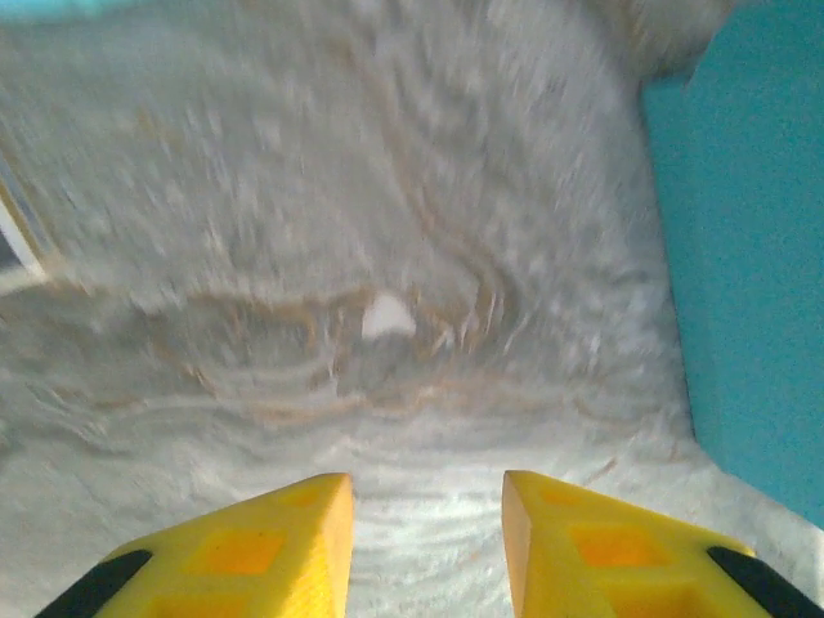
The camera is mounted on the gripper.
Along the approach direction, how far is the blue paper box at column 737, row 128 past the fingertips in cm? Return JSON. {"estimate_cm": 11}
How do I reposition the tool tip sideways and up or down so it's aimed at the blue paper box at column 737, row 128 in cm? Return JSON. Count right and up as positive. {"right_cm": 11, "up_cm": 5}
